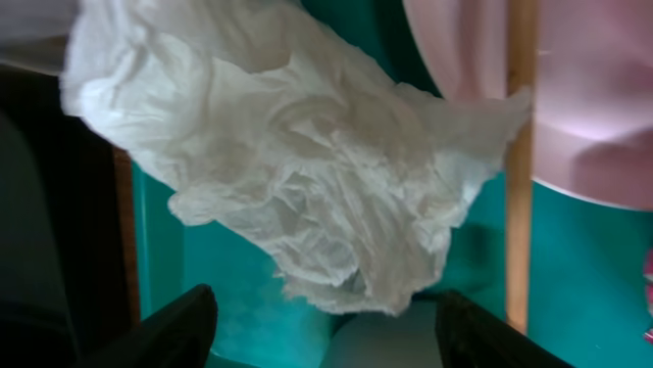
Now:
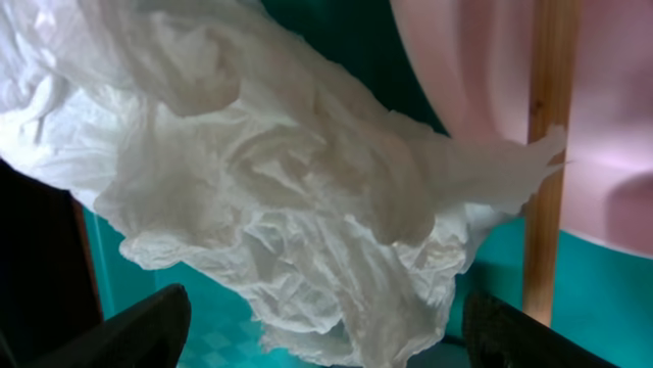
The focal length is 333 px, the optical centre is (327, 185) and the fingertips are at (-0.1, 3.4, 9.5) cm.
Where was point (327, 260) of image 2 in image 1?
[345, 211]
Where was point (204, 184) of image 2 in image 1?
[244, 148]
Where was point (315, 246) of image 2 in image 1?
[335, 200]
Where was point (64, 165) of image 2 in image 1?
[130, 127]
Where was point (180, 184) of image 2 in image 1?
[223, 147]
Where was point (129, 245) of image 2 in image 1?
[176, 200]
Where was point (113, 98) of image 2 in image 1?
[179, 71]
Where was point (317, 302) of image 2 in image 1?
[333, 255]
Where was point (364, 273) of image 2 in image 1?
[375, 225]
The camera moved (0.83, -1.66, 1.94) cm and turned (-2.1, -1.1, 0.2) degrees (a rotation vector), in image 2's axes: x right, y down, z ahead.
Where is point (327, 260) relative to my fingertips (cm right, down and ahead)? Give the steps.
In image 1: (345, 211)
Lens distortion: small
Without the rotation = (345, 211) rotated by (2.1, 1.1, -0.2) degrees = (351, 199)
Parallax in y = 199 − 260 = -61 px
Pixels from centre = 199 − 185 = 14 px
Depth = (focal length × move down − pixels from centre × move ahead) ÷ parallax = (333 × (-1.66) − 14 × 1.94) ÷ (-61) = (-552.78 − 27.16) ÷ (-61) = -579.94 ÷ (-61) = 9.5 cm
Right of the camera = (x − centre x) × depth ÷ focal length = (327 − 327) × 9.5 ÷ 333 = 0.0 cm
Down from the camera = (y − centre y) × depth ÷ focal length = (260 − 185) × 9.5 ÷ 333 = 2.1 cm
From the fingertips = (right, down, depth) − fingertips = (0.0, 2.1, 9.5) − (-0.1, 3.4, 9.5) = (0.1, -1.3, 0.0) cm
Between the fingers? maybe
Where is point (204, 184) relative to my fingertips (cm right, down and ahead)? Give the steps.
In image 1: (244, 148)
Lens distortion: small
Without the rotation = (244, 148) rotated by (2.1, 1.1, -0.2) degrees = (250, 136)
Parallax in y = 136 − 184 = -48 px
Pixels from centre = 136 − 185 = -49 px
Depth = (focal length × move down − pixels from centre × move ahead) ÷ parallax = (333 × (-1.66) − (-49) × 1.94) ÷ (-48) = (-552.78 − (-95.06)) ÷ (-48) = -457.72 ÷ (-48) = 9.5 cm
Right of the camera = (x − centre x) × depth ÷ focal length = (204 − 327) × 9.5 ÷ 333 = -3.5 cm
Down from the camera = (y − centre y) × depth ÷ focal length = (184 − 185) × 9.5 ÷ 333 = 0.0 cm
From the fingertips = (right, down, depth) − fingertips = (-3.5, 0.0, 9.5) − (-0.1, 3.4, 9.5) = (-3.4, -3.4, 0.0) cm
Between the fingers? no
